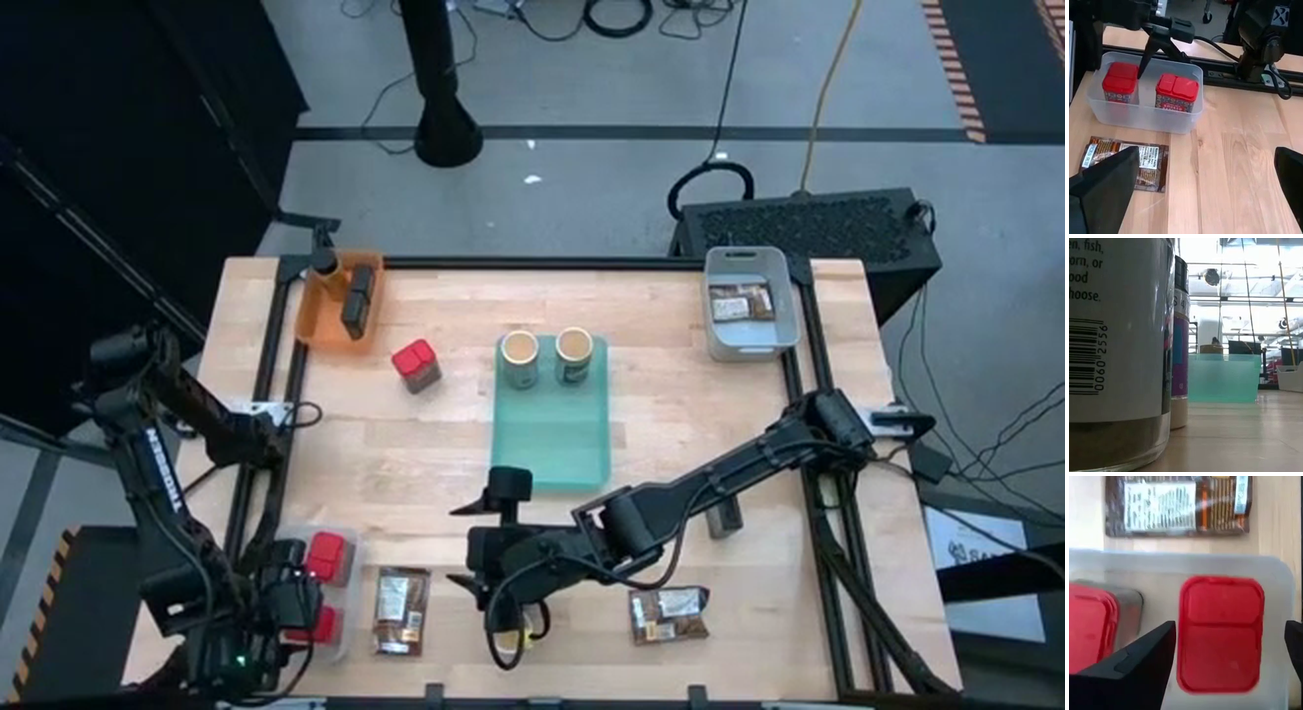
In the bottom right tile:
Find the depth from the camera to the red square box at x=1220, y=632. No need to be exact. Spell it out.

Eleven centimetres.

